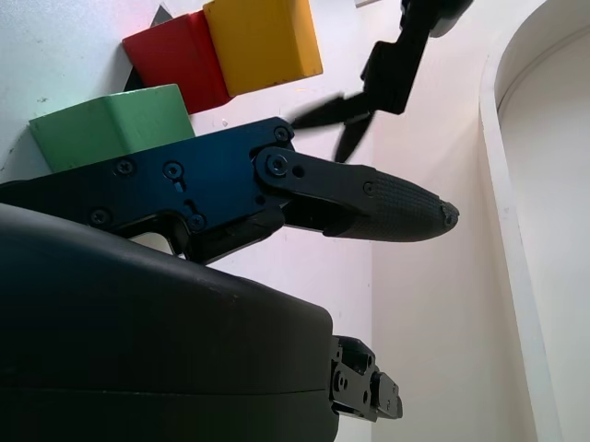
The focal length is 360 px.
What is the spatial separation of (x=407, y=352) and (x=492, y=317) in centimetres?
17.1

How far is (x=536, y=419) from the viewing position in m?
0.470

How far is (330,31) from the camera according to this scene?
0.600 meters

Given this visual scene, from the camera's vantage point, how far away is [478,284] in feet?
2.272

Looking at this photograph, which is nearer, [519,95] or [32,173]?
[32,173]

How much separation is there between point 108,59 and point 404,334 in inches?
24.89

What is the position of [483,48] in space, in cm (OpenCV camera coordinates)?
(53.3, -51.3, 105.9)

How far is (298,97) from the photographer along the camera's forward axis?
43.9cm

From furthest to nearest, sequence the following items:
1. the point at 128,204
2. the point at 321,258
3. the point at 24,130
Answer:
the point at 321,258 > the point at 24,130 > the point at 128,204

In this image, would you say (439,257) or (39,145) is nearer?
(39,145)

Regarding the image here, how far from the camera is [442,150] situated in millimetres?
913

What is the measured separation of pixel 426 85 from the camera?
1035 millimetres

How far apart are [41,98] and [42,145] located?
0.024 meters

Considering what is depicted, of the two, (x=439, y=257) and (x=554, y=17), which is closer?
(x=439, y=257)

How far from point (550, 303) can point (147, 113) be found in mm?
838

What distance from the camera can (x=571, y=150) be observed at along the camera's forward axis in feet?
2.889

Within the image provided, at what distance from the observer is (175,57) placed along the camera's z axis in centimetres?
19.8

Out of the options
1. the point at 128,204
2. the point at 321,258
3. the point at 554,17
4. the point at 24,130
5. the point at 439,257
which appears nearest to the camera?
the point at 128,204

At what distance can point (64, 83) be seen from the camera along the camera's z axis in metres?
0.174

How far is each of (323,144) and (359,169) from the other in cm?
41.7

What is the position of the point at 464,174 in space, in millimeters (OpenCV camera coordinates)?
(387, -114, 866)

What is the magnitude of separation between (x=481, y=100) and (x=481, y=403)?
24.99 inches

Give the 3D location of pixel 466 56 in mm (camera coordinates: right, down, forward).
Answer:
(483, -487, 1056)
